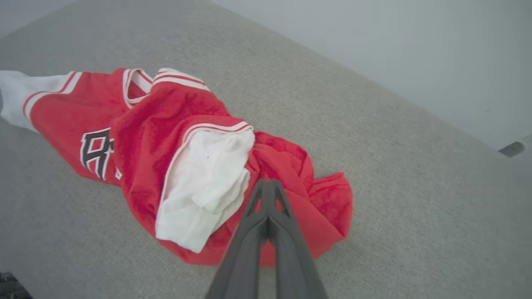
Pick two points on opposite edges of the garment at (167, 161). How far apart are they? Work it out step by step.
Actual size ~ 14.5 cm
Edge pixels: (133, 214), (212, 94)
Size in pixels = sqrt((212 - 133)**2 + (214 - 94)**2) = 144 px
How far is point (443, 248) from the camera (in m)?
0.21
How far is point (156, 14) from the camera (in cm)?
36.2
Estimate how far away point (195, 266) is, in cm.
19.0
